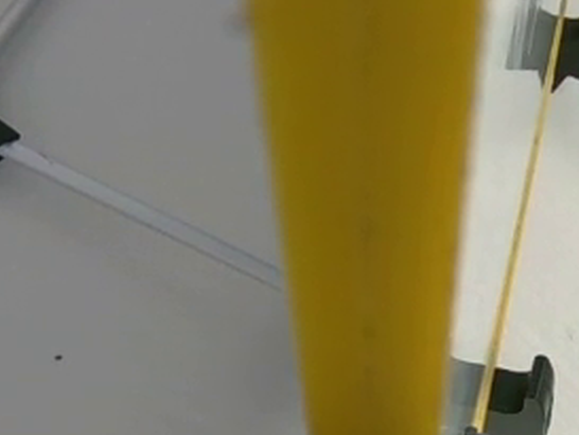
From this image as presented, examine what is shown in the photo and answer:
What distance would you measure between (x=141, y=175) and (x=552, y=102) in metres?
0.162

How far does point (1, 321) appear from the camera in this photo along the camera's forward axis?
204 millimetres

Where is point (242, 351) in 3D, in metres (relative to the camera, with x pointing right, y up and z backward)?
(-0.011, -0.033, -0.228)

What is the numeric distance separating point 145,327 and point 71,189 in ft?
0.119

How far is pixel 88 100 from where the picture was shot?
0.235 metres

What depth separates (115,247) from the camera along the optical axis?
22.3 cm

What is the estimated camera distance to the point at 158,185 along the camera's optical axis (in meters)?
0.235

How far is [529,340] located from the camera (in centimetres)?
27.6

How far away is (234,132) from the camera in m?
0.253

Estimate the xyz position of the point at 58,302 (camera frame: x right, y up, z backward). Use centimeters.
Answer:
(-5.1, -1.9, -21.2)

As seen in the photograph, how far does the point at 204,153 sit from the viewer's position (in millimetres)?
245

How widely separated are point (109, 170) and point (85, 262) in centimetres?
2.5

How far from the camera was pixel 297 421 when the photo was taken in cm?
22.8

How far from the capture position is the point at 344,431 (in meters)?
0.068

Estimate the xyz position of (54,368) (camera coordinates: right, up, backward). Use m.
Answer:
(-0.050, -0.033, -0.205)
